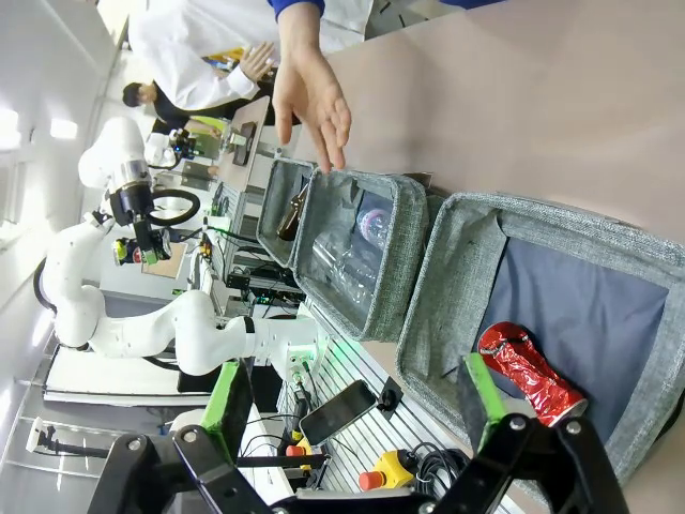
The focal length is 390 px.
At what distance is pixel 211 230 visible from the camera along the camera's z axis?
2.40m

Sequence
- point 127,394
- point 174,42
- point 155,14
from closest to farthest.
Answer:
1. point 155,14
2. point 174,42
3. point 127,394

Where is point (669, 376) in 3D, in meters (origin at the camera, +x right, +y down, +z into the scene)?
(0.215, 0.074, 0.182)

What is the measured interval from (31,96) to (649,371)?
13.293 feet

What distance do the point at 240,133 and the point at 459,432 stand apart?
2580 millimetres

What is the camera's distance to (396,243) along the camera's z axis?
47.8cm

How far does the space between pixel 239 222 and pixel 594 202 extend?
7.377 feet

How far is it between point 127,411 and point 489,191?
4.41 meters

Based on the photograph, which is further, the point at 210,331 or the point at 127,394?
the point at 127,394

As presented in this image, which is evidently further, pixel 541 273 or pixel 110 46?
pixel 110 46

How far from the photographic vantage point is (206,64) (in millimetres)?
1040

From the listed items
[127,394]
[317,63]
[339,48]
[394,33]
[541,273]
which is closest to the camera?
[541,273]

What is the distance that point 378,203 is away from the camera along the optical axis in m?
0.67

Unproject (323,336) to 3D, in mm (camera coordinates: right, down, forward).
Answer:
(-53, 203, 1073)

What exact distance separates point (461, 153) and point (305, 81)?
0.766ft

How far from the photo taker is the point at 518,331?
363 millimetres

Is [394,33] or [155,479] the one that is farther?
[394,33]

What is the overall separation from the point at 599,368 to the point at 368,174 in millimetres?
378

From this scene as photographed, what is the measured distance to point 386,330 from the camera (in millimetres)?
513

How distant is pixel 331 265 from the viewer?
73.6 cm

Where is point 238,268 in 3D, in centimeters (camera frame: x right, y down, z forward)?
(-73.4, 2.7, 265.3)

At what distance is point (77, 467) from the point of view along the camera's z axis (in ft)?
9.00

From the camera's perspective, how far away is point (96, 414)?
338.2cm
